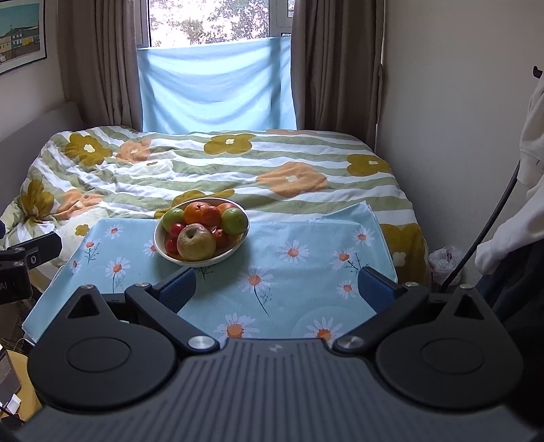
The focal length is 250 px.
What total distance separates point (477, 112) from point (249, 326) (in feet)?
2.936

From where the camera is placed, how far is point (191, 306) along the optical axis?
37.6cm

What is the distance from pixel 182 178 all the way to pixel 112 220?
0.536m

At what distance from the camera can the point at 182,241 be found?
413 mm

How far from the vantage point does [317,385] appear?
43 mm

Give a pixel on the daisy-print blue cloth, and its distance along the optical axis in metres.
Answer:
(306, 245), 0.489 metres

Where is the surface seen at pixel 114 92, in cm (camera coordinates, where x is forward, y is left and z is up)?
(132.8, 108.7, 79.1)

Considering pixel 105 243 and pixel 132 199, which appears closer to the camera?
pixel 105 243

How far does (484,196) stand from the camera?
605mm

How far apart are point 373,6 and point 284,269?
1501 mm

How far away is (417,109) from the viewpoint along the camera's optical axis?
97.1cm

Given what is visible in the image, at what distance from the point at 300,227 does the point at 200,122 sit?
1.421 m

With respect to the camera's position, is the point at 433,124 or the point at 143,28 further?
the point at 143,28

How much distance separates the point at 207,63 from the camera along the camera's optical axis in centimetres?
143.3

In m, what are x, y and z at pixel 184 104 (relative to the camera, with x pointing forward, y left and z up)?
(1.583, 0.632, 0.737)

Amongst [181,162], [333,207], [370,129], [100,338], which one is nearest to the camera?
[100,338]

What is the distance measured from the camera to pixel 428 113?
2.908ft

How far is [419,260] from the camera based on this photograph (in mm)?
684
